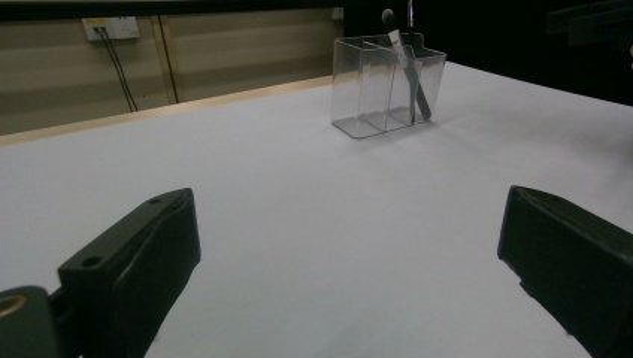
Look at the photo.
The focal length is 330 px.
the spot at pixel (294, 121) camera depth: 41 cm.
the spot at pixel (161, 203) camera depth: 8 cm.
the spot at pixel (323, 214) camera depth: 26 cm.
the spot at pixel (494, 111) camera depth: 46 cm.
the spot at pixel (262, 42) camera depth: 157 cm.
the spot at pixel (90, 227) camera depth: 24 cm.
